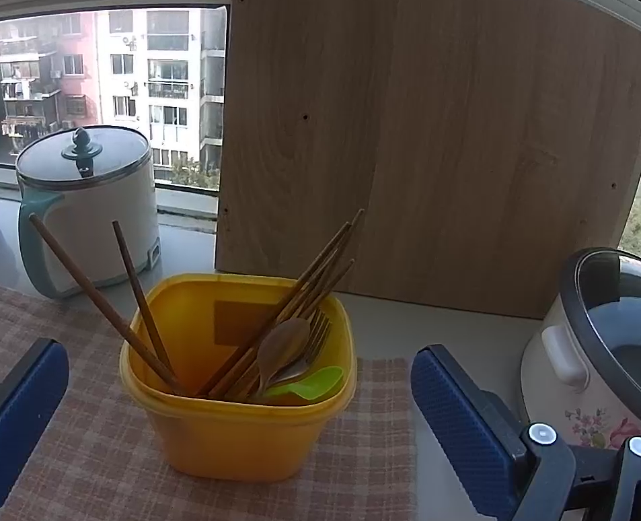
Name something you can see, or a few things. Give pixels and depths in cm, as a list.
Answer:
- upright wooden board (428, 143): 43.4 cm
- wooden spoon (280, 345): 29.0 cm
- green spoon (311, 385): 28.2 cm
- yellow tub (240, 433): 23.4 cm

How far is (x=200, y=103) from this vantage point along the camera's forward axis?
1.771ft

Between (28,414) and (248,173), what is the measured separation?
0.41 m

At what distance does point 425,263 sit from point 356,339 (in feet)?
0.42

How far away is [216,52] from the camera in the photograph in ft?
1.62

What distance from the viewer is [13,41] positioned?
458 mm

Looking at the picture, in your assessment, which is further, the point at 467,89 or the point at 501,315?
the point at 501,315

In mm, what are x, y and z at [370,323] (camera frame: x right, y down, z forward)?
(62, 75, 493)

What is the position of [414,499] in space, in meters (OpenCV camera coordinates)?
(0.092, 0.209, 0.316)

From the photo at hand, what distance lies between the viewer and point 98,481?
0.902 feet

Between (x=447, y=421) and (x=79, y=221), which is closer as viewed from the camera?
(x=447, y=421)

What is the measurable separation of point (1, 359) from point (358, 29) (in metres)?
0.52

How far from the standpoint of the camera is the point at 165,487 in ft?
0.95

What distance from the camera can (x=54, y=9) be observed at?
1.379 feet

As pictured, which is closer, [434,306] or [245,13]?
[245,13]

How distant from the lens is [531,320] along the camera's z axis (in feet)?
1.76

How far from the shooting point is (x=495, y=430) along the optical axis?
3.22 inches

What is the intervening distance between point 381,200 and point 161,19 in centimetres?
37.9
